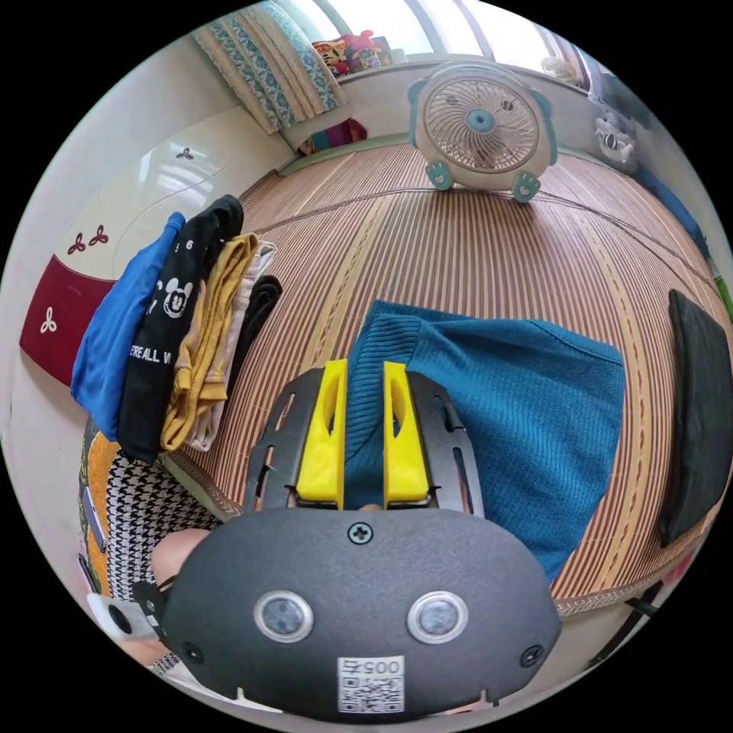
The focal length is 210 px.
Query: Is the spot at pixel (259, 200) located more distant from the camera compared to the spot at pixel (491, 201)? (yes/no)
Result: yes
Query: Depth reading at the spot at pixel (399, 183)?
Result: ~42.6 centimeters
Query: Does the spot at pixel (266, 218) lie beyond 100 centimeters of the camera? (yes/no)
Result: no
Query: Can you estimate how far the spot at pixel (491, 201) is from the spot at pixel (399, 183)?
Result: ~24.5 centimeters
Query: does the spot at pixel (237, 362) sit closer to the lens than the spot at pixel (214, 375) does
(yes/no)
Result: no
Query: Tell me if the spot at pixel (459, 213) is beyond 24 centimeters from the camera. (yes/no)
Result: yes
